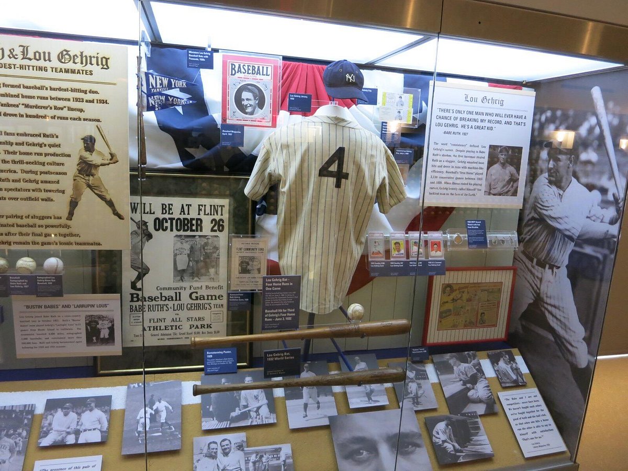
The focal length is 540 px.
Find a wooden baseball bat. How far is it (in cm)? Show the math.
Location: (312, 334)
Edge pixels: (189, 341), (408, 326)
Apparent size = √((408 − 189)² + (341 − 326)²) = 220 px
Physical size ≈ 85.1 cm
Depth = focal length × physical size / apparent size = 540 × 85.1 / 220 = 208.9 cm
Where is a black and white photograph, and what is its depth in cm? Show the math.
Location: (236, 402)
Edge pixels: (201, 405), (273, 400)
Apparent size = √((273 − 201)² + (405 − 400)²) = 72 px
Physical size ≈ 28.2 cm
Depth = focal length × physical size / apparent size = 540 × 28.2 / 72 = 211.5 cm
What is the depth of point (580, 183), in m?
2.339
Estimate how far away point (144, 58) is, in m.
1.839
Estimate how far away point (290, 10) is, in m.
1.755
